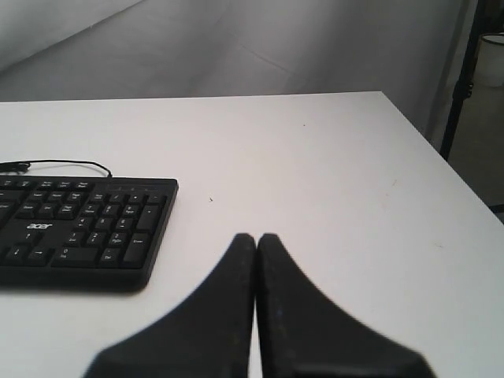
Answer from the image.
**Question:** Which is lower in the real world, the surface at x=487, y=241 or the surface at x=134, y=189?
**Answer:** The surface at x=487, y=241

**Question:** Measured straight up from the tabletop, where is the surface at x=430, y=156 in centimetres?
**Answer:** About 0.0 centimeters

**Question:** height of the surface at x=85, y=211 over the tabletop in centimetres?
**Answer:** About 2.5 centimeters

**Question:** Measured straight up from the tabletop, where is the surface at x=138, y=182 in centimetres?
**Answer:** About 2.4 centimeters

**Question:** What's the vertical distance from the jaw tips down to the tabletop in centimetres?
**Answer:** About 17.0 centimeters

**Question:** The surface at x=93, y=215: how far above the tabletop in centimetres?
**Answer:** About 2.4 centimeters

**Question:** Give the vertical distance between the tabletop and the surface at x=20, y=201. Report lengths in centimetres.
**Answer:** About 2.6 centimeters

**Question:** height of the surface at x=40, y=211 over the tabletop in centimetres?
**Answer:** About 2.7 centimeters

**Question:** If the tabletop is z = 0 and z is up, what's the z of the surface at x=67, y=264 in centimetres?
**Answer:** About 2.0 centimeters

